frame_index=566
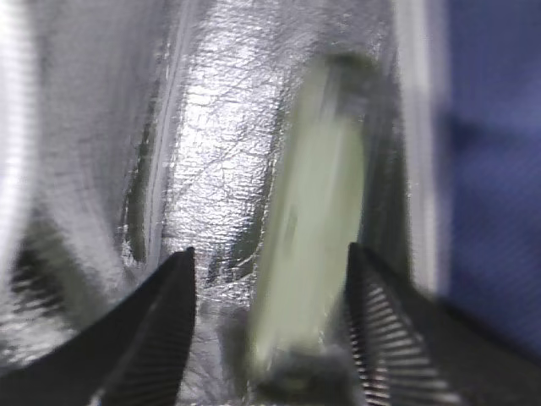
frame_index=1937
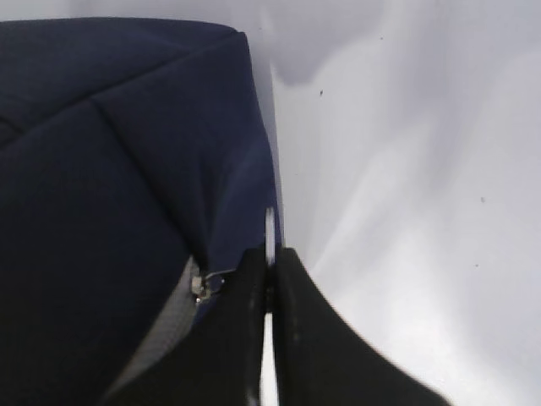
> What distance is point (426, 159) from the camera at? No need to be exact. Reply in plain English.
18 cm from the camera.
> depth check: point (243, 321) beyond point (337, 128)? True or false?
False
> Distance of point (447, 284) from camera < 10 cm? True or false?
False
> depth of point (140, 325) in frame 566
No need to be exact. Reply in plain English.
Maybe 8 cm.
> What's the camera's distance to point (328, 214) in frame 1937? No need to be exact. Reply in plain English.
20 cm, roughly.
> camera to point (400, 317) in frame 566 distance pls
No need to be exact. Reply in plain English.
It's about 8 cm away.
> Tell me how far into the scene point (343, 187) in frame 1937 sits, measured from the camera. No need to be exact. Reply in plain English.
Somewhere near 20 cm.
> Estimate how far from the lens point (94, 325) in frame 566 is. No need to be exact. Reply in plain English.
I'd estimate 8 cm.
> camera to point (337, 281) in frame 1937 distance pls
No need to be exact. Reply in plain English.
It's about 21 cm away.
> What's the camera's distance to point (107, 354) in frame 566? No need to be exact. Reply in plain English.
Close to 7 cm.
